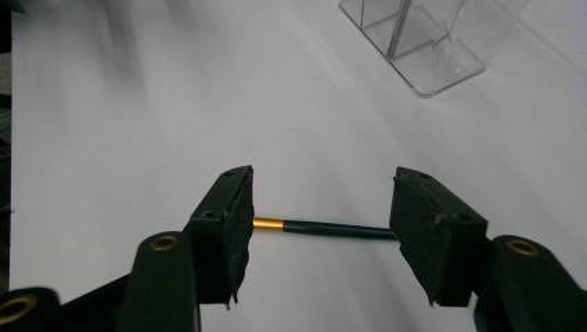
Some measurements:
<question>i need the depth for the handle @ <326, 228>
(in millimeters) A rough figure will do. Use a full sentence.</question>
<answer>In this image, the depth of the handle @ <326, 228> is roughly 181 millimeters.</answer>
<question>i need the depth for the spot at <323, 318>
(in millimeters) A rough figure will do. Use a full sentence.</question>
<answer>In this image, the depth of the spot at <323, 318> is roughly 164 millimeters.</answer>
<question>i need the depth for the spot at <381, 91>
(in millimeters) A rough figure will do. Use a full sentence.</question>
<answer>In this image, the depth of the spot at <381, 91> is roughly 224 millimeters.</answer>
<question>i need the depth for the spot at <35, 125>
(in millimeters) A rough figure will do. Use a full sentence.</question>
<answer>In this image, the depth of the spot at <35, 125> is roughly 255 millimeters.</answer>
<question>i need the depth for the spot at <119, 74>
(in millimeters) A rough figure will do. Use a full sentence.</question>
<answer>In this image, the depth of the spot at <119, 74> is roughly 269 millimeters.</answer>
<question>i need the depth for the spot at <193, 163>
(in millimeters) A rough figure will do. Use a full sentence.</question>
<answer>In this image, the depth of the spot at <193, 163> is roughly 218 millimeters.</answer>
